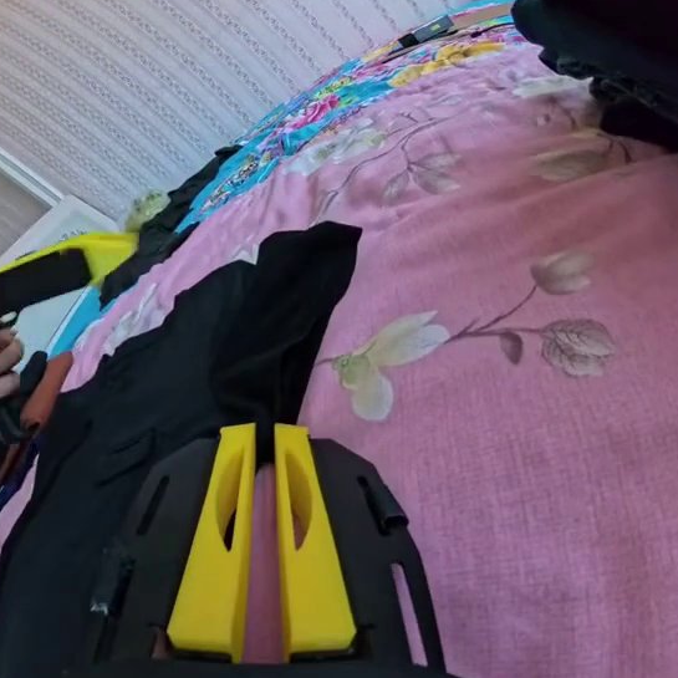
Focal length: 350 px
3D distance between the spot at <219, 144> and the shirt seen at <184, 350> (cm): 168
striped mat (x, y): No striped mat in this image
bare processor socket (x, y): No bare processor socket in this image
